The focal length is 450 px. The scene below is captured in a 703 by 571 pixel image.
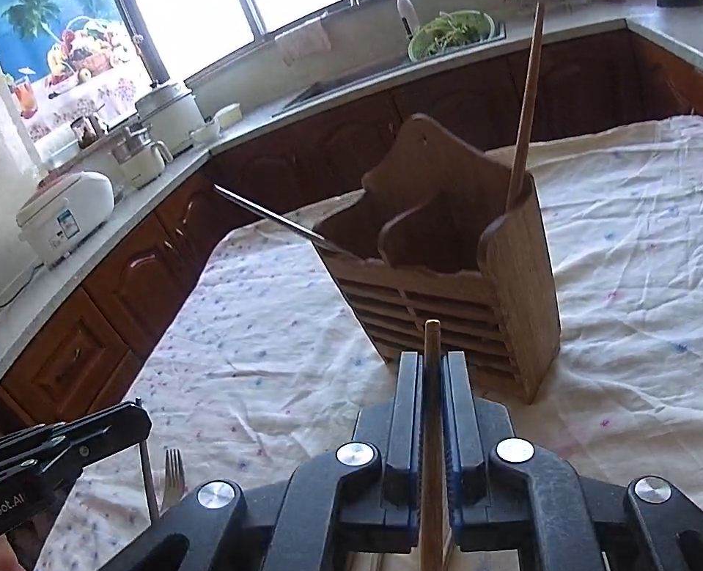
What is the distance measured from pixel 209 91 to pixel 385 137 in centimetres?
117.2

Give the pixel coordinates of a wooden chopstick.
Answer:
(432,514)

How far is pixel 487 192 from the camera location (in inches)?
10.62

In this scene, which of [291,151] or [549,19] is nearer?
[549,19]

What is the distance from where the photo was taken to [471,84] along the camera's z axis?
114.7 cm

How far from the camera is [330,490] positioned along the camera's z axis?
0.242 feet

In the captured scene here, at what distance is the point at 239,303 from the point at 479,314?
1.322ft

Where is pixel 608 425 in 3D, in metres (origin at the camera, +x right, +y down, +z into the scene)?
(0.159, 0.093, 0.244)

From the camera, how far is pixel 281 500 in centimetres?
7.6

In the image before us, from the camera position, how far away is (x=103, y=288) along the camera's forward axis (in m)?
1.11

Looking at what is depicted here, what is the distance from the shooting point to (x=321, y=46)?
1.69m

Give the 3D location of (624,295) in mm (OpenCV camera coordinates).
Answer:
(216, 12, 314)

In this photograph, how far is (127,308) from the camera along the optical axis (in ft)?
3.86

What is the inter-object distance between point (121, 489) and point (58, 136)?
171.6 cm

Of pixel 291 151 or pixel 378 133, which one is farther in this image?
pixel 291 151

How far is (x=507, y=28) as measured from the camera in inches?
46.71

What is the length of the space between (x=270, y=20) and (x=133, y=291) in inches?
57.94

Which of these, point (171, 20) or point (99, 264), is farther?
point (171, 20)
